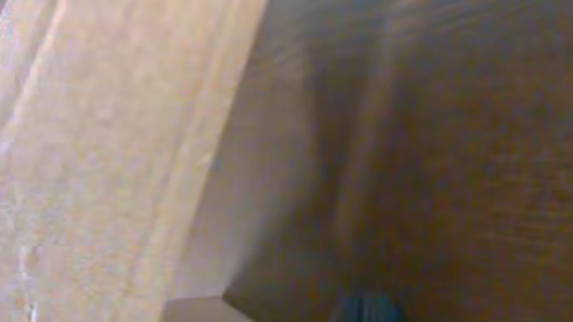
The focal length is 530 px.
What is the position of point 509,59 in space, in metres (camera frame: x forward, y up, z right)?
(0.138, 0.028, 0.062)

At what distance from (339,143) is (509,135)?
8.4 centimetres

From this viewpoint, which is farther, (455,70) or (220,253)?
(220,253)

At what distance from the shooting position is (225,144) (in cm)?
31.8

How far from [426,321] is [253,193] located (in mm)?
136

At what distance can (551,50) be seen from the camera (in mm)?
126

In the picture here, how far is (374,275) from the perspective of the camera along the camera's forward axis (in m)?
0.185

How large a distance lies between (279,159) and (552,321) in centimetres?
15.6

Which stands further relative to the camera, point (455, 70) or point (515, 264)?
point (455, 70)

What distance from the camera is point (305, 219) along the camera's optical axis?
23.1cm

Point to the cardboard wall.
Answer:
(102, 156)

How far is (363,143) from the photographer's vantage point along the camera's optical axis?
0.646 feet

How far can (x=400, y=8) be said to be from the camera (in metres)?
0.183

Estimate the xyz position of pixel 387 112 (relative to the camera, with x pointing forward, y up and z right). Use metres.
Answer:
(0.185, 0.017, 0.036)

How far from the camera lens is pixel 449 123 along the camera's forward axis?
15.8cm

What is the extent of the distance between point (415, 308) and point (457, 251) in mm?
27

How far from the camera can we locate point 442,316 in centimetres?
15.5

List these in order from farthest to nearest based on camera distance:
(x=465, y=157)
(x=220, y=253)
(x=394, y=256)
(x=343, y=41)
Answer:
(x=220, y=253), (x=343, y=41), (x=394, y=256), (x=465, y=157)
